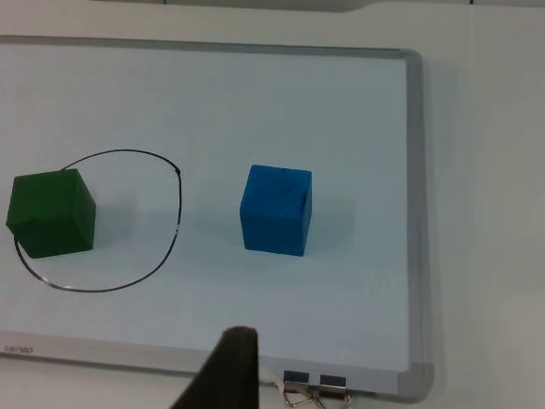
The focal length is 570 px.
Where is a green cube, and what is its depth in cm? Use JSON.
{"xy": [51, 214], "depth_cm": 43.9}
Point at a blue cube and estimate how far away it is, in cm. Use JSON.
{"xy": [276, 209], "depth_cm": 42.8}
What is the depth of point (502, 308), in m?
0.433
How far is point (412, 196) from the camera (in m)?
0.502
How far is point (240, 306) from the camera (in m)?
0.438
